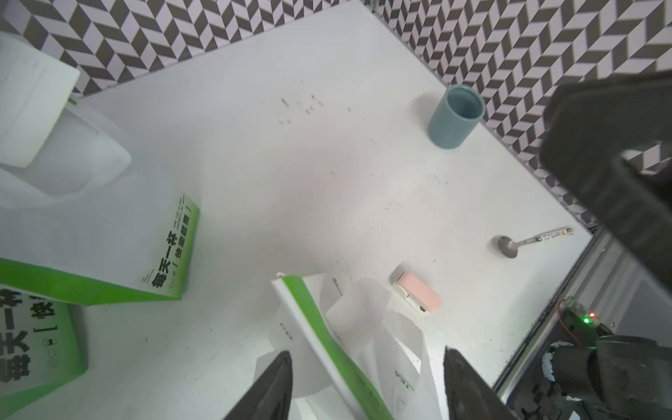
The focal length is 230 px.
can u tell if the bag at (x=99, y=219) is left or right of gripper left
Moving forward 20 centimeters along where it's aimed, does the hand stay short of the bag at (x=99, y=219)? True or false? False.
